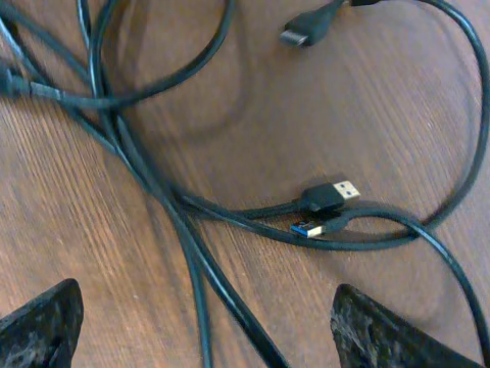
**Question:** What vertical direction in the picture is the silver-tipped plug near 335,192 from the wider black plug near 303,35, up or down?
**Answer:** Down.

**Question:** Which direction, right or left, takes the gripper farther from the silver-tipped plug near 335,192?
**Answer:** Left.

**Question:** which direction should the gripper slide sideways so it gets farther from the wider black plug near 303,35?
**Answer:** Left.

